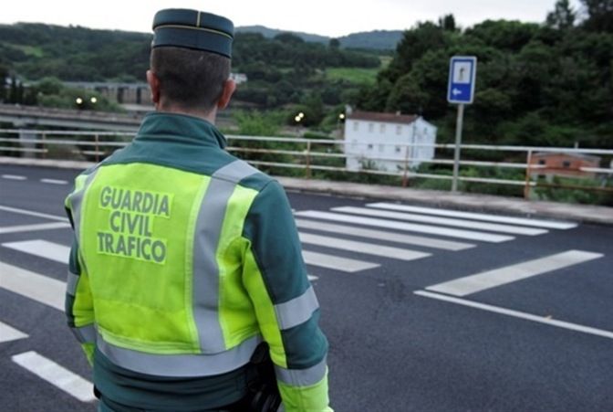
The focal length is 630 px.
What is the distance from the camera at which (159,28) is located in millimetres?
1792

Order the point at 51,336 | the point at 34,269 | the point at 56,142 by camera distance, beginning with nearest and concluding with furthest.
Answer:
1. the point at 51,336
2. the point at 34,269
3. the point at 56,142

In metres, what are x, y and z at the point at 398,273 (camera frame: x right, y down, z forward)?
(1.03, 0.76, 7.09)

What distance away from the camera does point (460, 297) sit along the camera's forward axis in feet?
20.3

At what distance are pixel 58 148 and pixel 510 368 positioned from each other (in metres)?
27.3

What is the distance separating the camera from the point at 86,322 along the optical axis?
211 cm

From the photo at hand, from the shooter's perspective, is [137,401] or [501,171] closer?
[137,401]

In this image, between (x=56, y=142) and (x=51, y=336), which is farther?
(x=56, y=142)

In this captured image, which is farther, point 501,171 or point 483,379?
point 501,171

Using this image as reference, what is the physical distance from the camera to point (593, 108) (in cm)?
7481

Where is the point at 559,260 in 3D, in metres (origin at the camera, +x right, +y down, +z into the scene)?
(3.15, 0.68, 7.84)

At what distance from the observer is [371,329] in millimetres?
5289

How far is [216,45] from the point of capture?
5.80ft

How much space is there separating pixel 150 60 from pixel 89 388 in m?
2.95

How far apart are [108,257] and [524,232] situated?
886cm

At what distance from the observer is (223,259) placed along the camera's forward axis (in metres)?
1.66

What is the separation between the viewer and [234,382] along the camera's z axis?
1776 mm

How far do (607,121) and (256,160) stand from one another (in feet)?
218

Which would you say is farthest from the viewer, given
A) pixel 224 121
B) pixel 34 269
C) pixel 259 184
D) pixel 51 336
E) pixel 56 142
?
pixel 224 121

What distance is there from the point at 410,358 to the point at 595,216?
7414mm

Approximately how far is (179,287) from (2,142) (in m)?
32.8

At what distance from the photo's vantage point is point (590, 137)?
71312mm

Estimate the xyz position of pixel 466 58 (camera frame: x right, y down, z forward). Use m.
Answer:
(3.25, -2.98, 12.77)
